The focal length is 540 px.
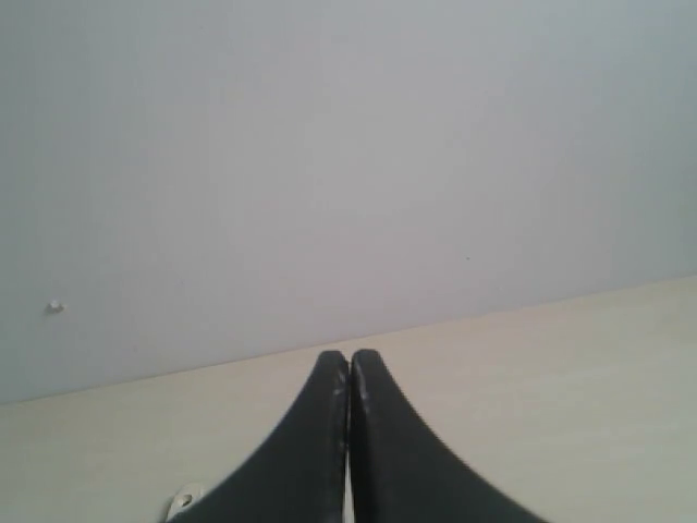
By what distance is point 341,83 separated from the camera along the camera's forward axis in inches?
25.03

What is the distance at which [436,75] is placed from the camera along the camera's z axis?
24.92 inches

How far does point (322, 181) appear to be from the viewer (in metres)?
0.669

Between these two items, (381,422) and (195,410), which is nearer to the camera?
(381,422)

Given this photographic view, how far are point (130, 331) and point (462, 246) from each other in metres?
0.459

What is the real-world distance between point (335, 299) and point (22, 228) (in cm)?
41.5

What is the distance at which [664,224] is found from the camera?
680mm

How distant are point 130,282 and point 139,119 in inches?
8.43

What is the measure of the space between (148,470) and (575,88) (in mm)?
629

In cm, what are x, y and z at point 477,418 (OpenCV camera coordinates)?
(12.5, 17.0, 51.4)

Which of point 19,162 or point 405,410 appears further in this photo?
point 19,162

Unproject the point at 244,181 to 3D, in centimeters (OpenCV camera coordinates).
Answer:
(-12.7, -7.4, 67.0)

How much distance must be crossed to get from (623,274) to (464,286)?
0.667 feet

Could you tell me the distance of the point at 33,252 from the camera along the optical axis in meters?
0.708

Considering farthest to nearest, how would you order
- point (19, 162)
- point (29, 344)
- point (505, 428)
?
point (29, 344)
point (19, 162)
point (505, 428)

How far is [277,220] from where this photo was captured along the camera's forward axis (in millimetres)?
684

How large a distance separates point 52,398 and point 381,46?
0.637m

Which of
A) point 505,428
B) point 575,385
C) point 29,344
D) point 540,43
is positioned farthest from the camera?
point 29,344

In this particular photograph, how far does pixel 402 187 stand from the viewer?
2.202 feet

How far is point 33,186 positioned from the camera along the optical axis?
683 millimetres

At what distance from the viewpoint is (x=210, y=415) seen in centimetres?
61.7

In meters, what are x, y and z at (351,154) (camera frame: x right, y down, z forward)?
(0.006, -0.107, 0.659)

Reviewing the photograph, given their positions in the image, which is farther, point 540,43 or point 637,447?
point 540,43
